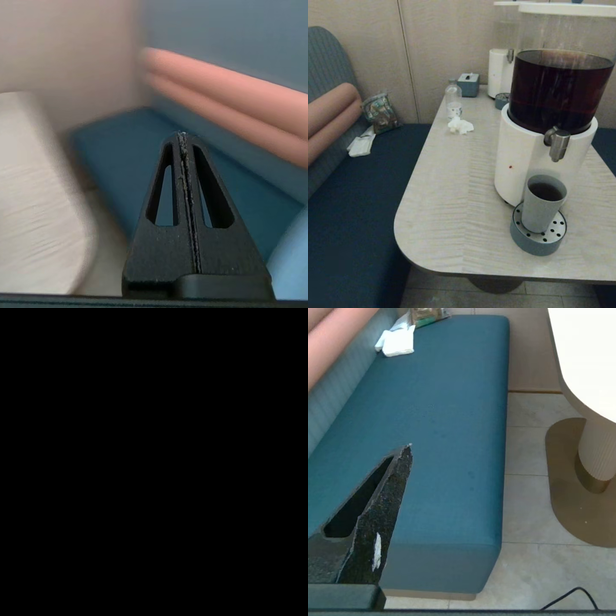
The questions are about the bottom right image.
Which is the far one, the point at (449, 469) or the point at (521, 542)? Farther: the point at (521, 542)
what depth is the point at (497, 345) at Somewhere near 108.6 cm.
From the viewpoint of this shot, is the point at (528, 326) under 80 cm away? No.
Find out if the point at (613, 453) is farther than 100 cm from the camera No.
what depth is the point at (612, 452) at Looks like 84.4 cm.
